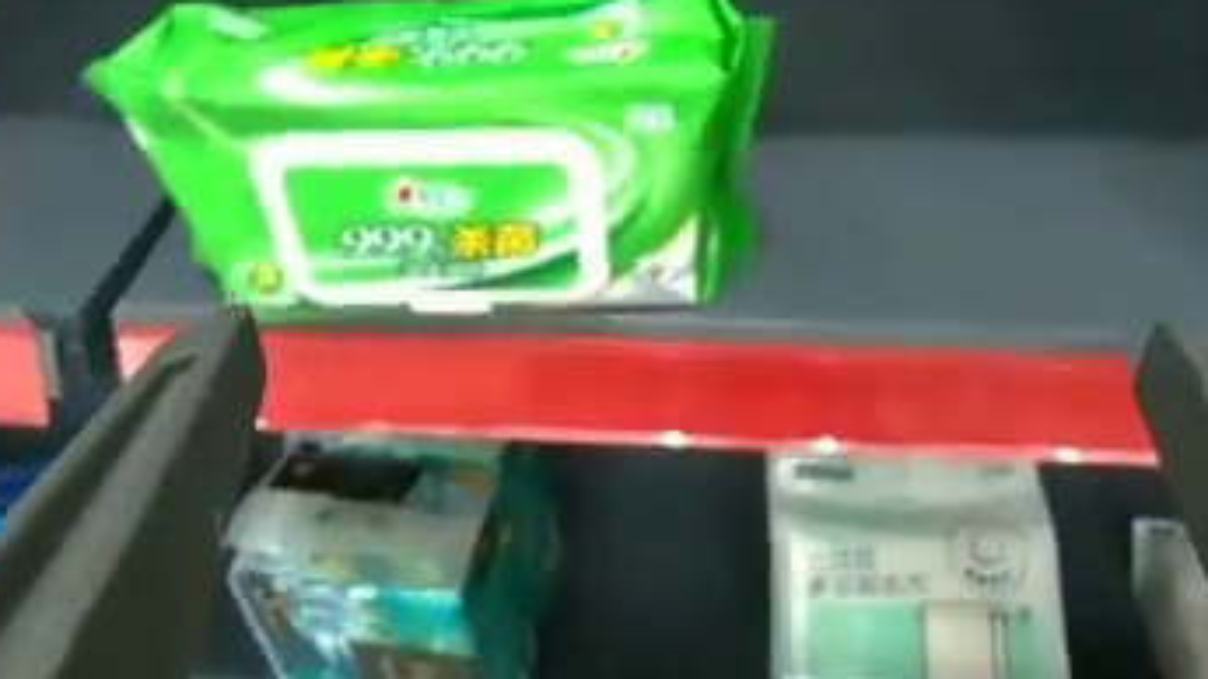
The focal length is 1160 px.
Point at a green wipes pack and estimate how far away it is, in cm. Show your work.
Position in the image: (435, 155)
Endpoints: (156, 168), (751, 140)
Span in the image = sqrt((751 - 156)**2 + (168 - 140)**2) = 596 px
True span ~ 19.6 cm
Distance from the camera = focal length * true span / span in the image = 1160 * 19.6 / 596 = 38.1 cm
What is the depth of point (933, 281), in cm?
42.8
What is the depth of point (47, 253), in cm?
45.4
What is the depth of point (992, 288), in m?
0.424
